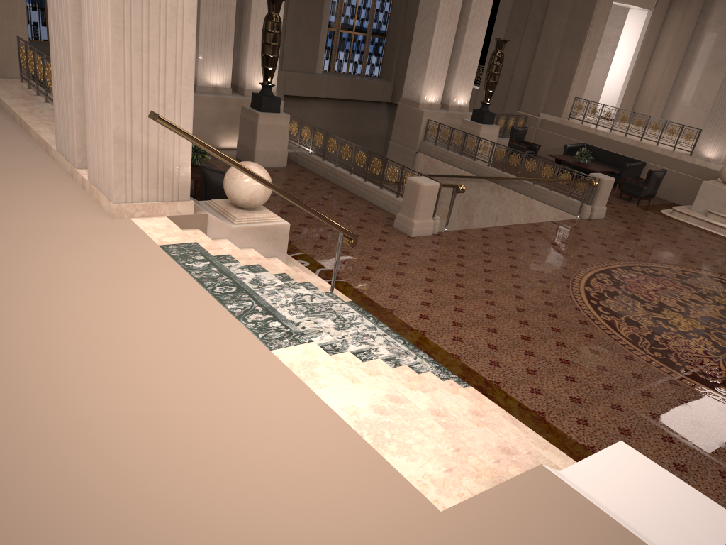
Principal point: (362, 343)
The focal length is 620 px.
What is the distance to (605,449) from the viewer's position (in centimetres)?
386

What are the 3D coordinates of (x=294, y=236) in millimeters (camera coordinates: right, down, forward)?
(-947, -1487, 8642)

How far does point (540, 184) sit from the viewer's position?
14.5 metres

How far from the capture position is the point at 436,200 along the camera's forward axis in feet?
31.8

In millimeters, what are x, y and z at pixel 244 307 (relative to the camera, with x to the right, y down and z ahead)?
(-830, -256, 4363)

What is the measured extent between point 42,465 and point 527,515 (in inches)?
87.1

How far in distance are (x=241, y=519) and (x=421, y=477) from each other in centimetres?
92

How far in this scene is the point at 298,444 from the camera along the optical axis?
10.3ft

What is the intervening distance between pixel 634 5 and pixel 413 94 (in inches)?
322

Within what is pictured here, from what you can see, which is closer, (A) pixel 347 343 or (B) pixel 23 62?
(A) pixel 347 343

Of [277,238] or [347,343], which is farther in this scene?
[277,238]

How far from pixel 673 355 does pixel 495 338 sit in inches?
87.8

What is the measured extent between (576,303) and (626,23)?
51.6ft

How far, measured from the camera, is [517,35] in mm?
18380

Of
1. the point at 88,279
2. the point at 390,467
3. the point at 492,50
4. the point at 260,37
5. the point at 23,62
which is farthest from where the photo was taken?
the point at 492,50

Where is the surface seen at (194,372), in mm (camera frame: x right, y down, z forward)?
(-957, 163, 3552)

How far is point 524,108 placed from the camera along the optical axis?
1845 centimetres

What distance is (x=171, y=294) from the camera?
171 inches

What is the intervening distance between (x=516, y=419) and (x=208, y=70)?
9.69 m

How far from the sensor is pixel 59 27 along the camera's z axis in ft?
18.7

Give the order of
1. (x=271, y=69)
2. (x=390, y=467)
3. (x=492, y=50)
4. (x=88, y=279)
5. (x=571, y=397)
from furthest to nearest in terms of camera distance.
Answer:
(x=492, y=50) > (x=271, y=69) > (x=571, y=397) > (x=88, y=279) > (x=390, y=467)

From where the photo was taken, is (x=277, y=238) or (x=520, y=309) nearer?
(x=277, y=238)

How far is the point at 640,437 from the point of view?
5.60 meters
